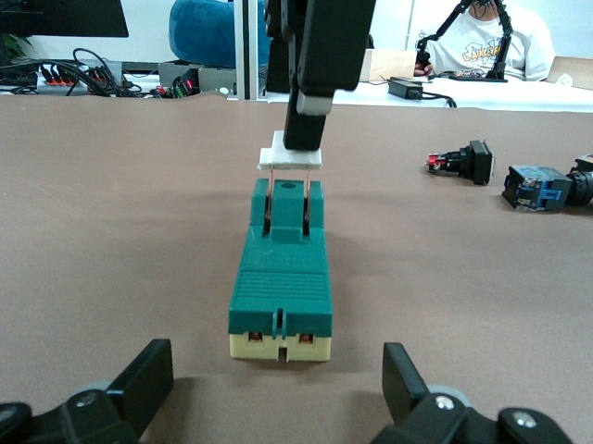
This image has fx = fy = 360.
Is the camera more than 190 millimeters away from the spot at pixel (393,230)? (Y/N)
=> Y
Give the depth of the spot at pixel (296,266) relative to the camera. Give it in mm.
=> 169 millimeters
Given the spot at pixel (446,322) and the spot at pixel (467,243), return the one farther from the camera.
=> The spot at pixel (467,243)
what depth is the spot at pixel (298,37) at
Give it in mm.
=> 177 millimeters
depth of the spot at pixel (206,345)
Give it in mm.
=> 163 millimeters
